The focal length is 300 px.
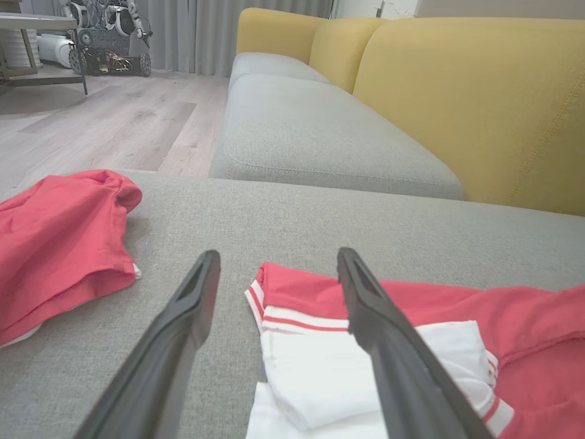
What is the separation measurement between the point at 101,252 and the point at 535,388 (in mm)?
314

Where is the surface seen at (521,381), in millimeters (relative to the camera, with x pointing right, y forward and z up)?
(154, 196, -109)

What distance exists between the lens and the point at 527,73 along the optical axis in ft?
2.005

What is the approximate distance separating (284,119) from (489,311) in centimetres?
65.2

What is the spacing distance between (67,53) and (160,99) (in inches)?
48.12

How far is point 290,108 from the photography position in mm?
876

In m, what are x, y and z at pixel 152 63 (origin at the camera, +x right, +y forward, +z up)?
(-1.526, 3.212, 1.713)

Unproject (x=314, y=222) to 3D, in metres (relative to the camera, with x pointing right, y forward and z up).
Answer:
(0.025, 0.342, -0.003)

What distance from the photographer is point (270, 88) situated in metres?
1.109

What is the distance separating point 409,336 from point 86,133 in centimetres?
178.7

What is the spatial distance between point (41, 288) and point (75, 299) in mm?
22

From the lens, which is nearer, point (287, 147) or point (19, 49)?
point (287, 147)

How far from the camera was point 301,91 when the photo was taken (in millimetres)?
1144

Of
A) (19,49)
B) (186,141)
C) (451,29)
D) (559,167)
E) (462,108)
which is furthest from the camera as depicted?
(19,49)

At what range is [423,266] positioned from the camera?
298 millimetres

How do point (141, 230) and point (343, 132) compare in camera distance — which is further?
point (343, 132)

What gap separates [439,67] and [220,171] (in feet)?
2.345

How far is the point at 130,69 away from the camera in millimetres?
2722

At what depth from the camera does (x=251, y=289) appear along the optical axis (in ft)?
0.746

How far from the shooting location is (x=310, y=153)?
624 mm

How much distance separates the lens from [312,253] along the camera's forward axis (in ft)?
0.948

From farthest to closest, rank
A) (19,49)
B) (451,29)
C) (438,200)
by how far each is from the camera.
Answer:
1. (19,49)
2. (451,29)
3. (438,200)

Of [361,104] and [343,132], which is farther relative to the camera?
[361,104]
